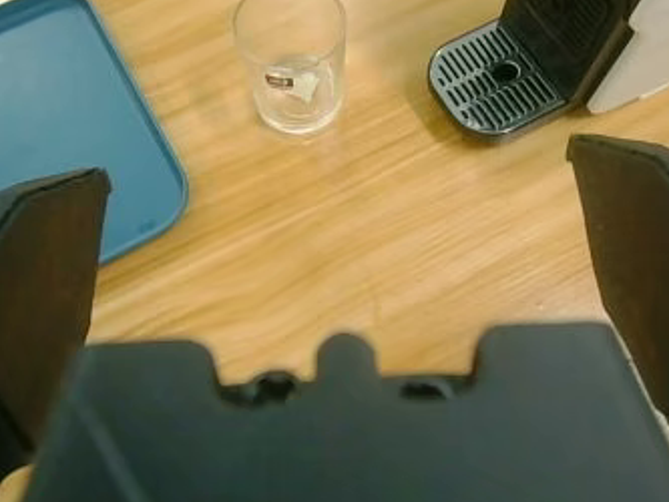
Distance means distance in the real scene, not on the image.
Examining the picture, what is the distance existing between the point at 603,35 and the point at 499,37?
0.09 metres

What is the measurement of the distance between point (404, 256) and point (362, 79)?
0.14 metres

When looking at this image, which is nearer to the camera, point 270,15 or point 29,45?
point 270,15

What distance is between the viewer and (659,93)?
1.436ft

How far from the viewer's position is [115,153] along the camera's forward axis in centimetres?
42.4

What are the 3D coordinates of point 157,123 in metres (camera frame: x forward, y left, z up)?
(0.423, 0.127, 0.092)

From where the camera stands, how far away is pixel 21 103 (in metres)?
0.44

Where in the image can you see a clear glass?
(292, 53)

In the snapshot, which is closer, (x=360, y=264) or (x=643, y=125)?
(x=360, y=264)

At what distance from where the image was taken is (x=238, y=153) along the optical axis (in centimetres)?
42.6

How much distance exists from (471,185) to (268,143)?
0.486 ft

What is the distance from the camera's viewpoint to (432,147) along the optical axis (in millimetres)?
426

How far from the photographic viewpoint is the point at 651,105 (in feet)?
1.43

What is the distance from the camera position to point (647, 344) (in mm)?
95

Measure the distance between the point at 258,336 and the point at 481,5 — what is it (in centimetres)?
31.1

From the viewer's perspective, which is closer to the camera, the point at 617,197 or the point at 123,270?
the point at 617,197

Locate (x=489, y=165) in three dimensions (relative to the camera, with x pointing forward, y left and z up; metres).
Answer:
(0.421, -0.110, 0.061)

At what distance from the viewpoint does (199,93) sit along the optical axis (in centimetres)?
44.3

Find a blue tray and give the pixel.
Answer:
(27, 117)
